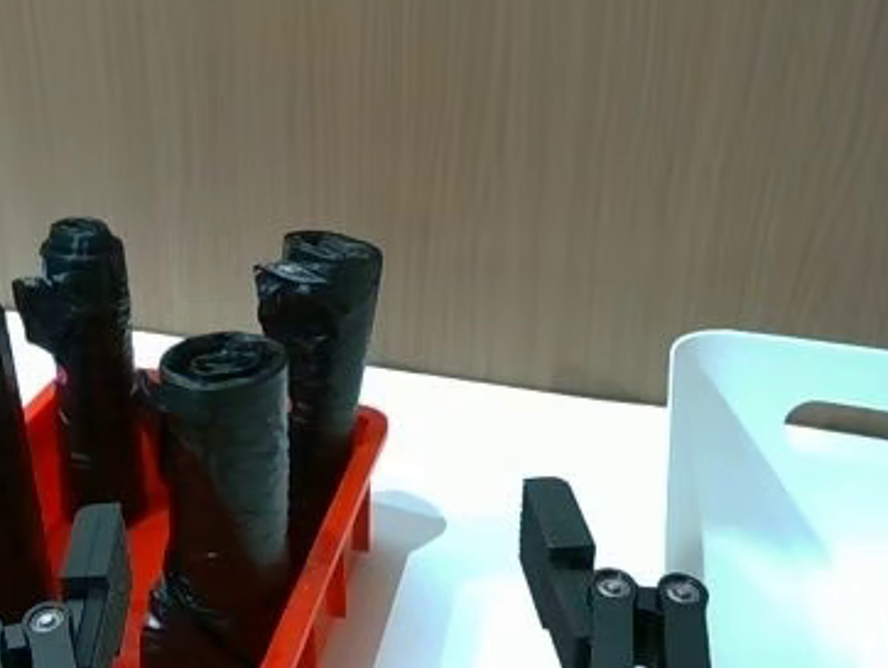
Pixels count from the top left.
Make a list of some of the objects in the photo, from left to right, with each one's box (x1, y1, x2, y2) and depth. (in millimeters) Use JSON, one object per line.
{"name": "black plastic bag roll", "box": [15, 219, 145, 523], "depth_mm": 447}
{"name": "black plastic bag roll", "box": [255, 231, 383, 567], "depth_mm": 421}

